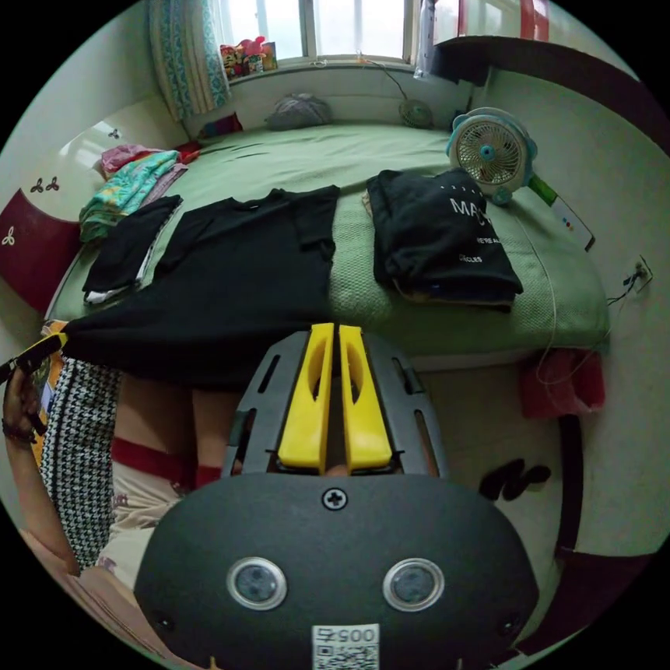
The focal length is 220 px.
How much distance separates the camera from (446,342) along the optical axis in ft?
1.271

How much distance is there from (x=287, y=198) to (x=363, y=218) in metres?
0.232

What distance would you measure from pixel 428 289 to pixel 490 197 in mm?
574

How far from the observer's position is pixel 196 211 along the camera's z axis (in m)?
0.540

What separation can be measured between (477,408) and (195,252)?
1103mm

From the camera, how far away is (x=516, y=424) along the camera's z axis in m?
0.679

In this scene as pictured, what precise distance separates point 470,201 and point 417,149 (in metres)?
0.679

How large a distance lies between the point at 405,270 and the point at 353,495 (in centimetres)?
30.8

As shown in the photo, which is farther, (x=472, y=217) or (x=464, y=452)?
(x=464, y=452)

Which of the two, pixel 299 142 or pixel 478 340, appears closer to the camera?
pixel 478 340

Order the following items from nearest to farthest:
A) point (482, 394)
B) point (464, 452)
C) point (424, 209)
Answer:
1. point (424, 209)
2. point (464, 452)
3. point (482, 394)

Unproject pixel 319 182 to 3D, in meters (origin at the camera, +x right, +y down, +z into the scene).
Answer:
(-0.053, -0.475, 0.581)

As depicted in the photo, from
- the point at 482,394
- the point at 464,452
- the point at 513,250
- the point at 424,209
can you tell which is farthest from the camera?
the point at 482,394

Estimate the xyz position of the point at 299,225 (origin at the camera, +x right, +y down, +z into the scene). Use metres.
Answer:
(-0.085, -0.260, 0.475)

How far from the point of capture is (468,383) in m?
0.787

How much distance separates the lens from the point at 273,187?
582 mm

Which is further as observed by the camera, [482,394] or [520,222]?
[482,394]

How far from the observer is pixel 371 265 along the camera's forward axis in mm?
403

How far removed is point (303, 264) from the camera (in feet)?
1.372

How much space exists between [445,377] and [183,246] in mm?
1014

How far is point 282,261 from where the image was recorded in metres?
0.429

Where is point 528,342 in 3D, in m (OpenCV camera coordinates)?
(0.440, 0.016, 0.373)

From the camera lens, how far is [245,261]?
0.438m
